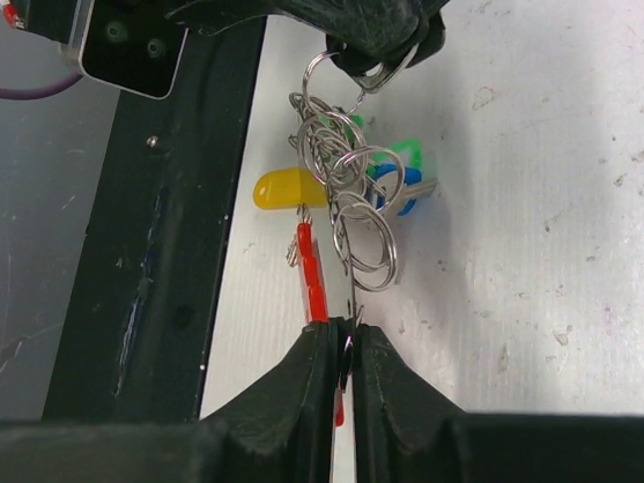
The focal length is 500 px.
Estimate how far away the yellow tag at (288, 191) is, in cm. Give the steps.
Real size ≈ 2.2 cm
Endpoints: (287, 168), (290, 208)
Size in pixels = √((290 - 287)² + (208 - 168)²) = 40 px
Depth = focal length × real size / size in pixels = 500 × 2.2 / 40 = 27.5 cm
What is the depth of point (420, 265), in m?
0.226
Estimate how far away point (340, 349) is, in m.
0.135
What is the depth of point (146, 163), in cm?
34.5
